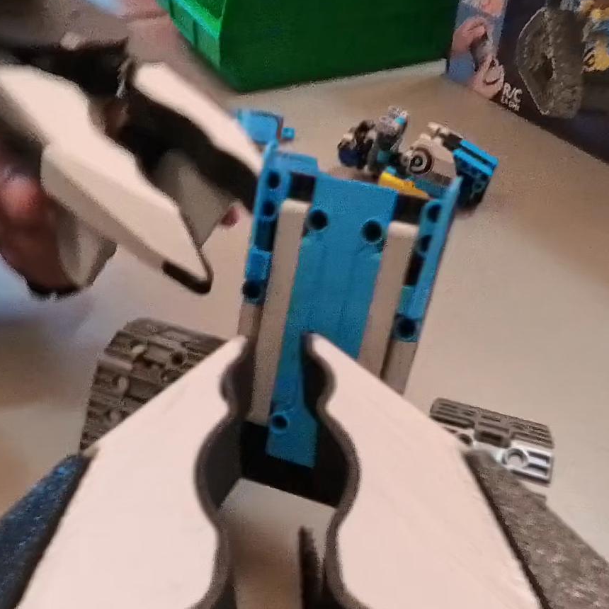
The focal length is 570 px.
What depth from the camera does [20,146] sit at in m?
0.190

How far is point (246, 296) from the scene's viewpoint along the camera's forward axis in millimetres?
171

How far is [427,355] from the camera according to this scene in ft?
1.051

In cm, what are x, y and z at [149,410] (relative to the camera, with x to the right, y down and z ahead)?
(-2.9, 2.0, 10.3)

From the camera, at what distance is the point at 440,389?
30.1 cm

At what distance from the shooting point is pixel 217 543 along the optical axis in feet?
0.241

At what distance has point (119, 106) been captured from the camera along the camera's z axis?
25.1 centimetres

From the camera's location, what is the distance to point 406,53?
0.629 metres

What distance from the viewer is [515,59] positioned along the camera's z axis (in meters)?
0.537

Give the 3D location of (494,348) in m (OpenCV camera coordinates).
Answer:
(0.106, 0.028, 0.325)

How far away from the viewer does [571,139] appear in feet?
1.681
